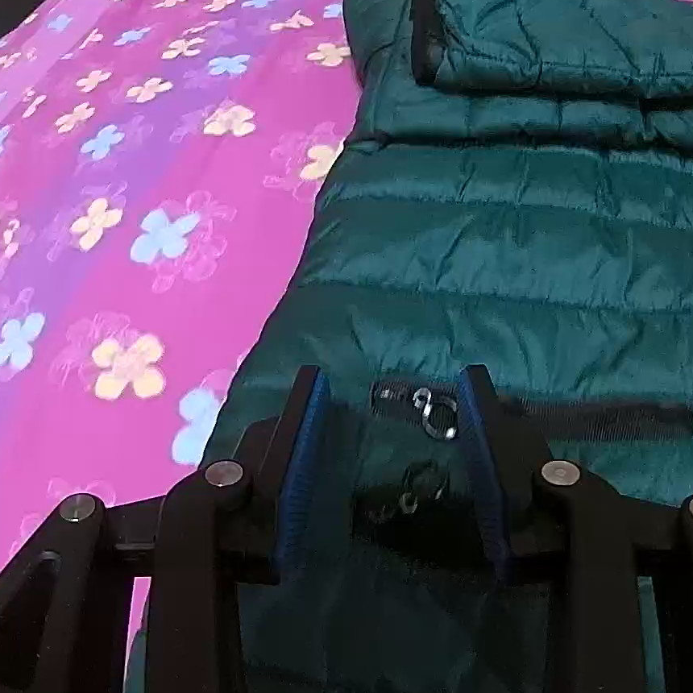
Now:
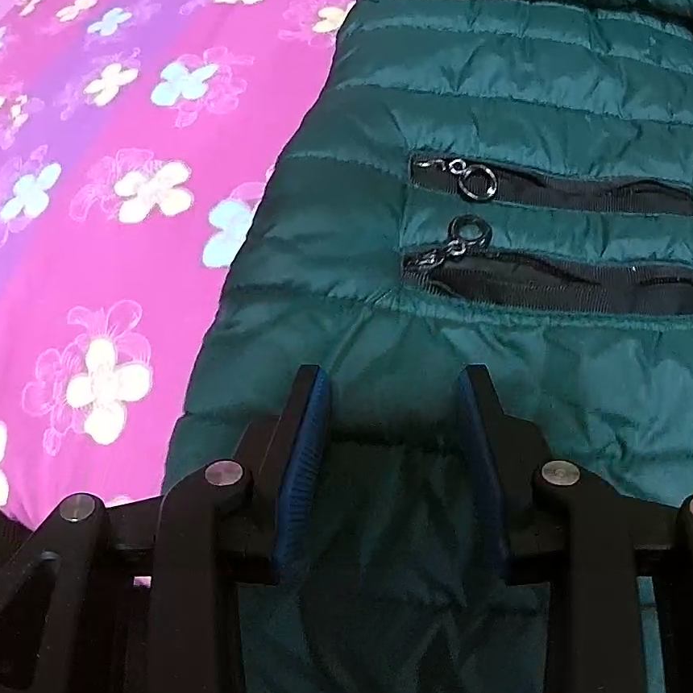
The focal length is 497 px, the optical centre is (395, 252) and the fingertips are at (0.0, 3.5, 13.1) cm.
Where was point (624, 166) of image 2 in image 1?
[617, 380]
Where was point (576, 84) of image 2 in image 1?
[574, 268]
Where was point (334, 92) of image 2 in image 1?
[301, 288]
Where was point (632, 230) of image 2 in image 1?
[612, 466]
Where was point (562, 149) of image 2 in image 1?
[547, 362]
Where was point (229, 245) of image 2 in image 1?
[197, 439]
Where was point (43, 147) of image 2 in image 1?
[29, 290]
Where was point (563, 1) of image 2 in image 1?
[571, 144]
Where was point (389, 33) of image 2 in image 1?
[369, 205]
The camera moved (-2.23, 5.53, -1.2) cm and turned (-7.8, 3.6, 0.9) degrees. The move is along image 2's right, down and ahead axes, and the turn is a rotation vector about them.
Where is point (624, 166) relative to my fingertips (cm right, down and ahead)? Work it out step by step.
Match in image 1: (617, 380)
Lens distortion: too large to triangulate
Estimated depth ≈ 17.7 cm
Right of the camera ≈ 8.9 cm
Down from the camera ≈ -3.4 cm
From the fingertips = (right, down, depth) - fingertips = (8.9, -3.4, 17.7) - (0.0, 3.5, 13.1) = (8.9, -6.9, 4.6) cm
Between the fingers? no
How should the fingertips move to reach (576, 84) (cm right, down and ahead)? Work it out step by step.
Match in image 1: (574, 268)
Lens distortion: too large to triangulate
Estimated depth ≈ 20.0 cm
Right of the camera ≈ 8.0 cm
Down from the camera ≈ -7.4 cm
From the fingertips = (right, down, depth) - fingertips = (8.0, -7.4, 20.0) - (0.0, 3.5, 13.1) = (8.0, -10.9, 6.9) cm
Between the fingers? no
